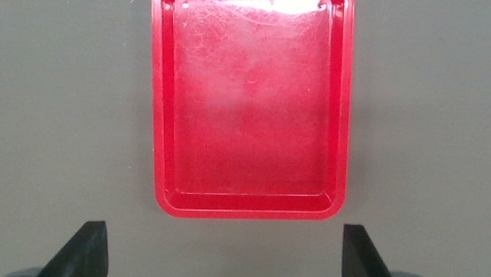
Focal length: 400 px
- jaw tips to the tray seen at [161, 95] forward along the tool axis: 0.377 m
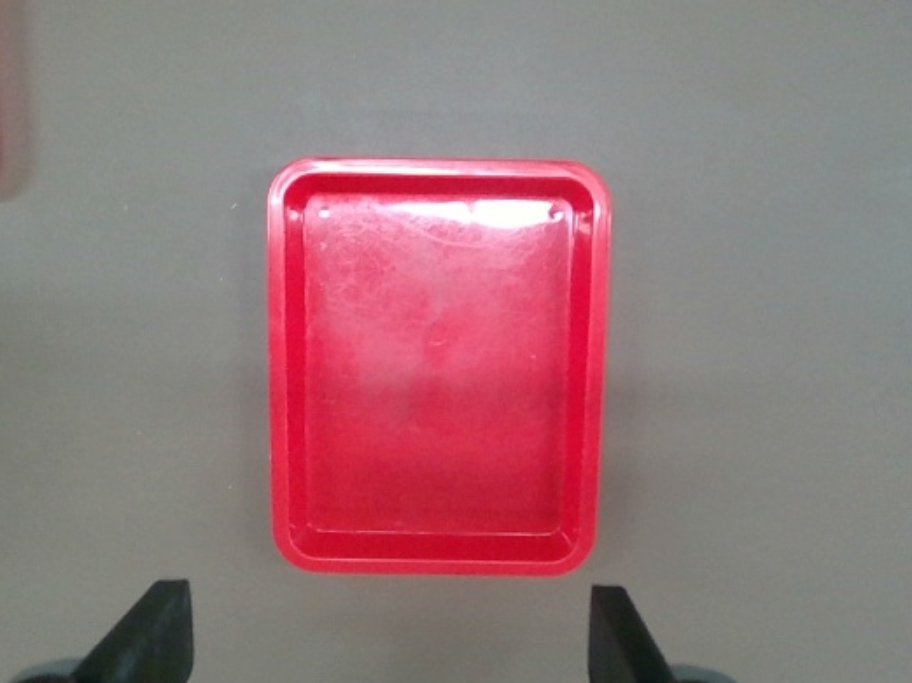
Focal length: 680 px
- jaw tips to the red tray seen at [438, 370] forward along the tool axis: 0.403 m
